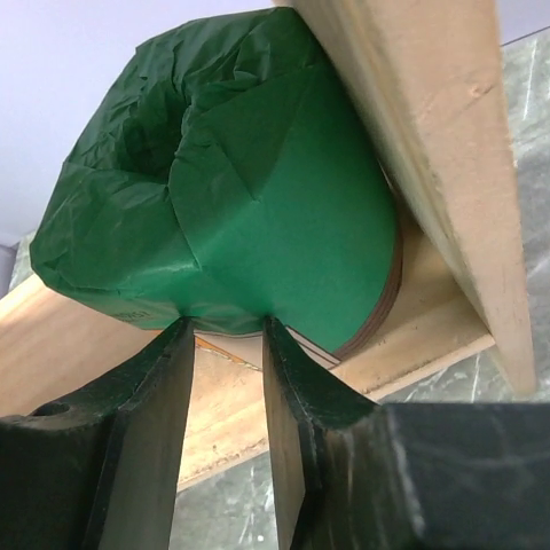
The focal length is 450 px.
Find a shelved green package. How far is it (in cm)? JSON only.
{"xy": [234, 195], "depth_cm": 11.8}
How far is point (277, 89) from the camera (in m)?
0.124
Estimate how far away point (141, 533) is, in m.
0.080
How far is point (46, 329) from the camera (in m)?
0.334
